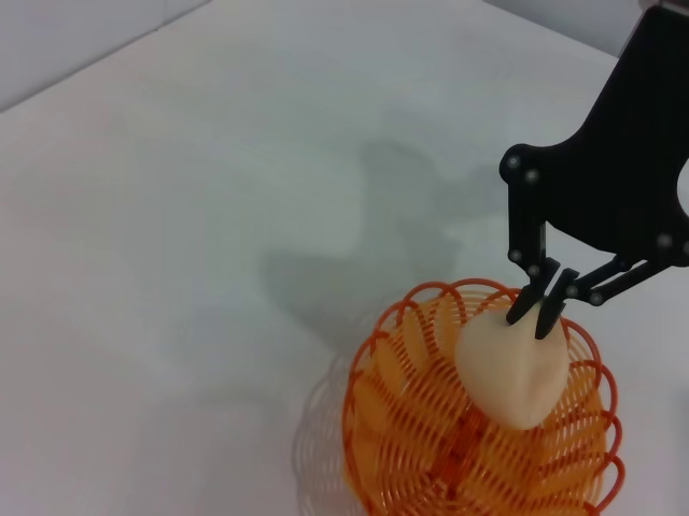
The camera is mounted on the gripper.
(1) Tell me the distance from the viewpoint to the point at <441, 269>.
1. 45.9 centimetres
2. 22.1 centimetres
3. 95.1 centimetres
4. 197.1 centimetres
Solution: 1
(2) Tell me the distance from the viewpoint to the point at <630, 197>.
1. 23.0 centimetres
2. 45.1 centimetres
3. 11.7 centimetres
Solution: 1
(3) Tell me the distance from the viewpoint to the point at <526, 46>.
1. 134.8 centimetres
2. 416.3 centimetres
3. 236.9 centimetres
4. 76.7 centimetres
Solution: 4
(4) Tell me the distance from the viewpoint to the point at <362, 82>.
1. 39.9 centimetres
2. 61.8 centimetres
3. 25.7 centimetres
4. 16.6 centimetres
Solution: 2
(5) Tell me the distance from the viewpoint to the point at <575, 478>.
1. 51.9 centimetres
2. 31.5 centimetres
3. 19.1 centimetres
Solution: 2
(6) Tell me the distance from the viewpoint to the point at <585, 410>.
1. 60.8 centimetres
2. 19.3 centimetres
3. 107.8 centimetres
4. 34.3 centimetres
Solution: 4
